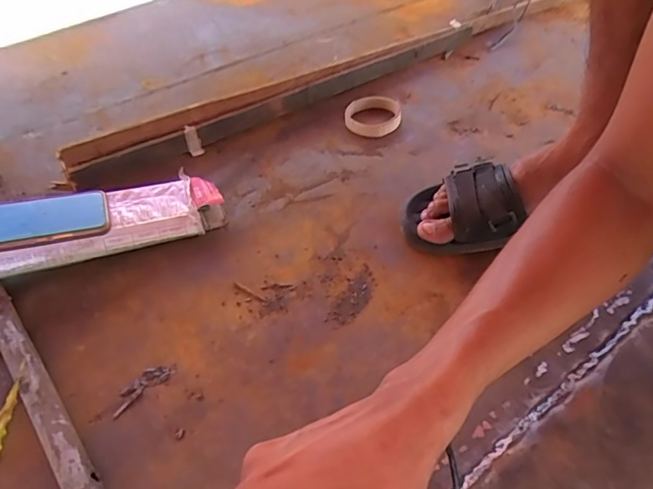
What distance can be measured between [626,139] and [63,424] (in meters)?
0.482

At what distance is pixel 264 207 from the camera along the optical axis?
65.2 cm

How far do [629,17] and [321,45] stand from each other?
0.694m

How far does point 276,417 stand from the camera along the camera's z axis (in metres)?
0.457

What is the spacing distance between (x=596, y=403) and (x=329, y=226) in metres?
0.344

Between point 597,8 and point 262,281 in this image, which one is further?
point 262,281

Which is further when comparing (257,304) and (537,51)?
(537,51)

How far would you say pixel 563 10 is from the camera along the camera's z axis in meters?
1.112

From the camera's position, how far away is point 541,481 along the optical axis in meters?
0.404

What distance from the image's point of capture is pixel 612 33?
453mm

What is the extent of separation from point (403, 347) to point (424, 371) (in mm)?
225

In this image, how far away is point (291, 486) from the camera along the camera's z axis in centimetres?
23.5

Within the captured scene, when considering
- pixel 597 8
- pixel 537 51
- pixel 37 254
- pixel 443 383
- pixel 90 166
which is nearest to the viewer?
pixel 443 383

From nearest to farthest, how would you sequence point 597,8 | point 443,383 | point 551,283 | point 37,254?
point 443,383 → point 551,283 → point 597,8 → point 37,254

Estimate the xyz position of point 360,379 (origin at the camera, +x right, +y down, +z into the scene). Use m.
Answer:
(0.033, 0.131, 0.480)

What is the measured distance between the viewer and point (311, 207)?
657 millimetres

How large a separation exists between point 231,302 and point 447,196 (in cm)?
28.2

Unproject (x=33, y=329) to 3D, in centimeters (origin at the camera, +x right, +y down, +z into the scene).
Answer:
(-31.2, 9.1, 52.9)

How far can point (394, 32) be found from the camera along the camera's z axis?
1090 mm

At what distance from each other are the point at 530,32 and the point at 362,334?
822mm

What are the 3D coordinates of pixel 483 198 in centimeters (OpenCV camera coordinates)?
(17.9, -5.3, 56.5)

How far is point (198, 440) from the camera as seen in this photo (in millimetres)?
443
